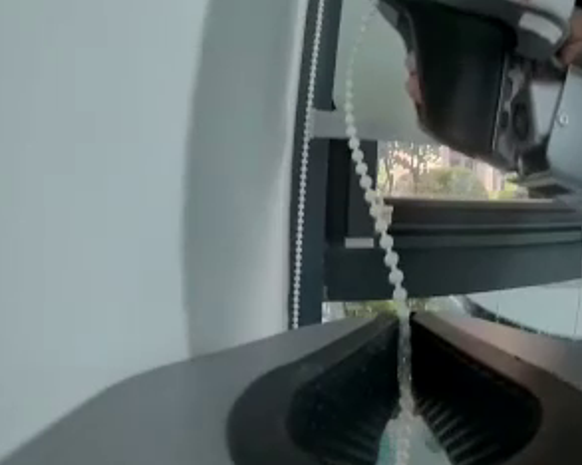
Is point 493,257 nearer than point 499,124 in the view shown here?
No

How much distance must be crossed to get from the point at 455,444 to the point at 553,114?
133 mm

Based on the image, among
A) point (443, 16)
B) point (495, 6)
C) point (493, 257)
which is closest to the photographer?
point (495, 6)

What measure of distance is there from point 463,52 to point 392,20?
0.149ft

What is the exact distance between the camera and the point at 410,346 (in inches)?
3.95

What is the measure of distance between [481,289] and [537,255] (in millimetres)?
99

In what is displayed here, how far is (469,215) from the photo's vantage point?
1.047 feet

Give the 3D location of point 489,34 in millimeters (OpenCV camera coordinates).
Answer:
(97, -102, 108)

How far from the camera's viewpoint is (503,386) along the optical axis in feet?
0.19

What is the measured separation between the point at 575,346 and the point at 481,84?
0.448 feet

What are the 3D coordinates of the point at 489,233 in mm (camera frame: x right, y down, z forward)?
(242, 10, 319)

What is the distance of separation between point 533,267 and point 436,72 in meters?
0.35

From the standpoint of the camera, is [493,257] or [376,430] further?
[493,257]

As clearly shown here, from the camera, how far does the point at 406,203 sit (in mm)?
323

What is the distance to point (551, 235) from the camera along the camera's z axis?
1.027 feet

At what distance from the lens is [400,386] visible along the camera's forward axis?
0.10 metres

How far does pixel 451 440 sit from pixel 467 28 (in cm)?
18.2

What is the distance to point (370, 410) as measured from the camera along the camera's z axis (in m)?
0.09

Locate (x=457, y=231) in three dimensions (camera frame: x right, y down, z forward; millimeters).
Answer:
(195, 5, 321)

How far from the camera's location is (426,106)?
0.472 feet

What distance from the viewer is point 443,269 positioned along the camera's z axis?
0.33 m

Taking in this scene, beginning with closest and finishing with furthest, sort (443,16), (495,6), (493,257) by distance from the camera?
(495,6) → (443,16) → (493,257)

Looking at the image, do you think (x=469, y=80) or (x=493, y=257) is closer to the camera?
(x=469, y=80)
